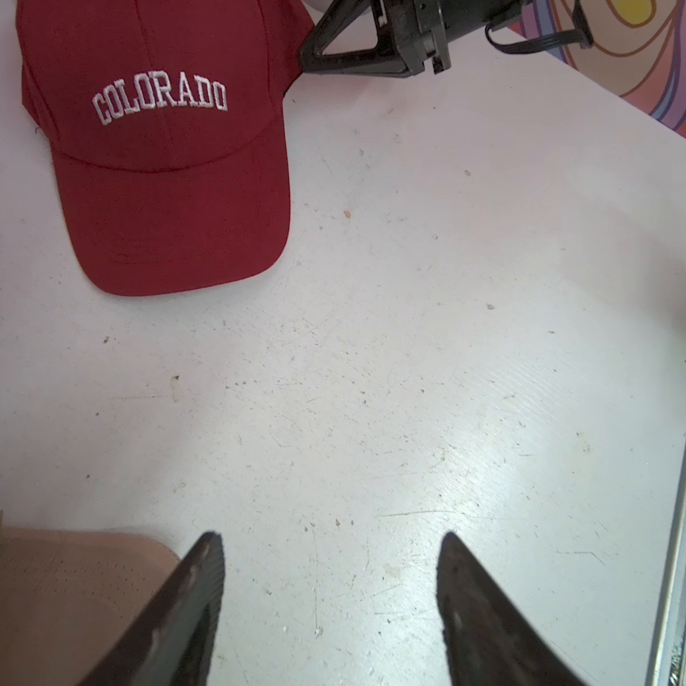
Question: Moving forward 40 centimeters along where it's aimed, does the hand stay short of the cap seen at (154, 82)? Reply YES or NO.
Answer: NO

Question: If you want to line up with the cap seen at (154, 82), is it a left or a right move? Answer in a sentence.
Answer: Compared with the jaws, the cap seen at (154, 82) is off to the left.

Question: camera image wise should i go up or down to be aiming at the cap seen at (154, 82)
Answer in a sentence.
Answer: To aim directly at the cap seen at (154, 82), the end effector must shift, in its own camera frame, up.

